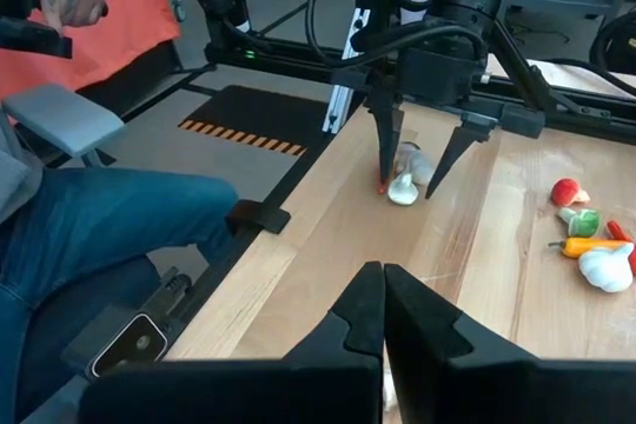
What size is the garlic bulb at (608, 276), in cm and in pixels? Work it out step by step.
Physical size ≈ 3.5 cm
Endpoints: (604, 247), (611, 293)
Apparent size = √((611 - 604)² + (293 - 247)²) = 47 px
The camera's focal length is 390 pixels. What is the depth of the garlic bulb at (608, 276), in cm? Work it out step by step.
Distance = focal length · physical size / apparent size = 390 · 3.5 / 47 = 29.0 cm
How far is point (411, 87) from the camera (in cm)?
28.7
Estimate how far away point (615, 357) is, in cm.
26.7
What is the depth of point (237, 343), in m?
0.28
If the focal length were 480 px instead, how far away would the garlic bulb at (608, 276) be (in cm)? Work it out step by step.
Distance = focal length · physical size / apparent size = 480 · 3.5 / 47 = 35.7 cm
